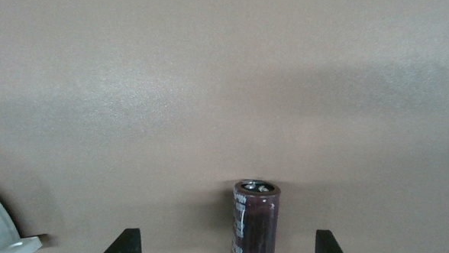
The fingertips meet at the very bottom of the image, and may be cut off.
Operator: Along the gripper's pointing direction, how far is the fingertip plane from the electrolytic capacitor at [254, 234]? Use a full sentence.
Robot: Along the tool axis, the electrolytic capacitor at [254, 234] sits beyond the tool tip by 0.013 m.
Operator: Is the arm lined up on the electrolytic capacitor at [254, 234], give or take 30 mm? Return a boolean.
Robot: True
